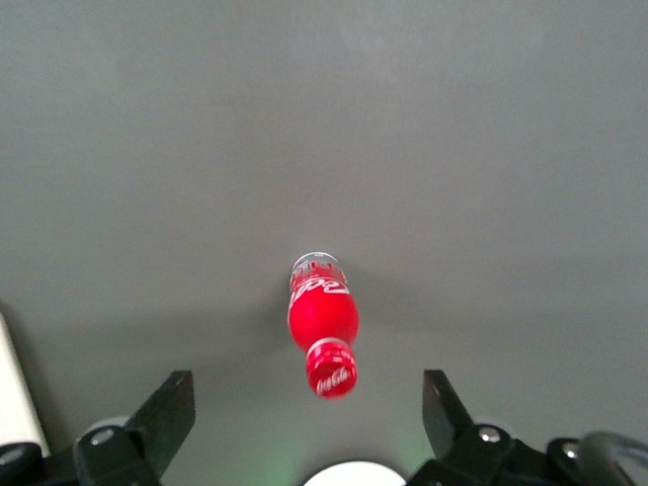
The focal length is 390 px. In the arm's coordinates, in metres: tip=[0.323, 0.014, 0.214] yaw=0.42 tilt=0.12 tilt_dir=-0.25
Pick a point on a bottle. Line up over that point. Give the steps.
Bottle: pixel (322, 313)
Spot straight below the gripper: (297, 252)
Gap right in the image ≈ 0.014 m
Gap up in the image ≈ -0.008 m
Image right, in the arm's axes = (cos(yaw), sin(yaw)) = (cos(0.42), sin(0.42)) = (0.913, 0.408)
Image up, in the arm's axes = (-sin(yaw), cos(yaw)) = (-0.408, 0.913)
Move = gap right × image right + gap up × image up = 0.014 × (0.913, 0.408) + (-0.008) × (-0.408, 0.913) = (0.016, -0.002) m
Goal = tip + move = (0.323, 0.014) + (0.016, -0.002) = (0.339, 0.012) m
Distance to move = √(0.016² + (-0.002)²) = 0.016 m
Lined up to begin with (within 0.02 m)? 0.016 < 0.02, so yes
